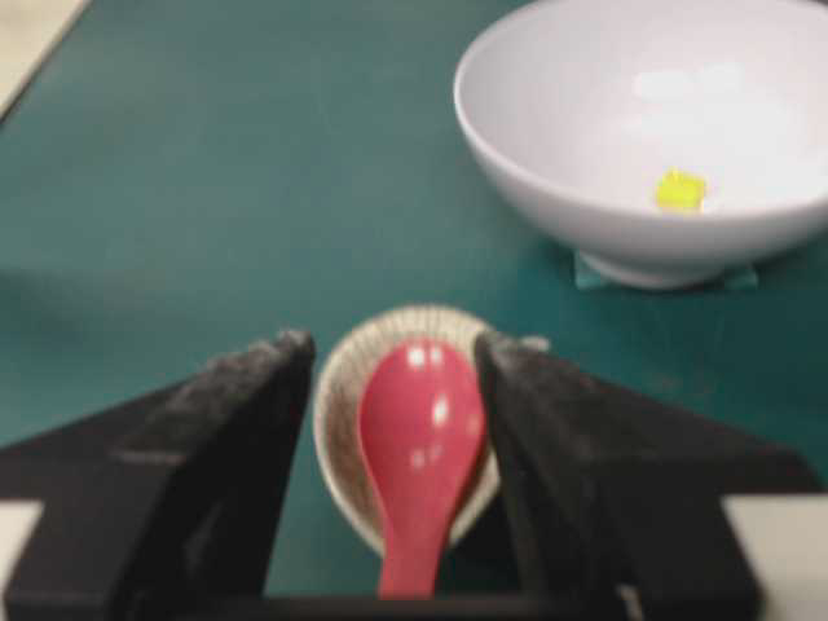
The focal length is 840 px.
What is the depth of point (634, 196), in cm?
33.0
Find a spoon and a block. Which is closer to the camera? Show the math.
Spoon: pixel (419, 440), depth ~ 24.0 cm
Block: pixel (681, 189), depth ~ 31.6 cm
Depths: 24.0 < 31.6
Closer: spoon
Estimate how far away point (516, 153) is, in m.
0.321
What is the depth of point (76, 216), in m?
0.379
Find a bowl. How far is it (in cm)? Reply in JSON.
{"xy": [518, 144], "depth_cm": 32.4}
